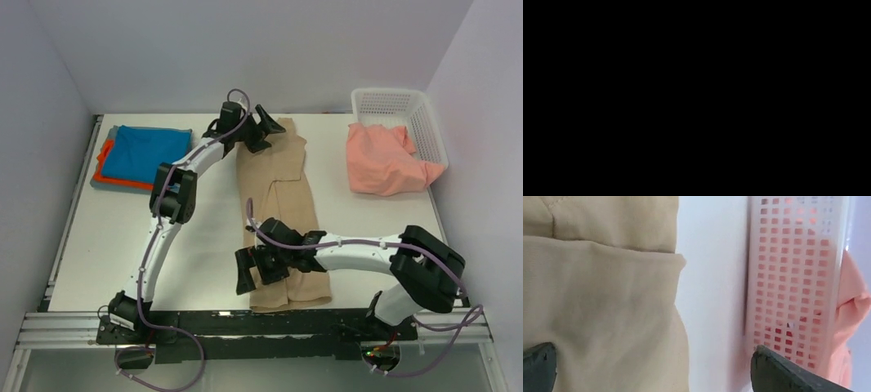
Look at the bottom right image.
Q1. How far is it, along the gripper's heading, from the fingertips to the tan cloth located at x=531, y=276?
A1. ~0.008 m

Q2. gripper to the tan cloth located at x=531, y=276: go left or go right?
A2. left

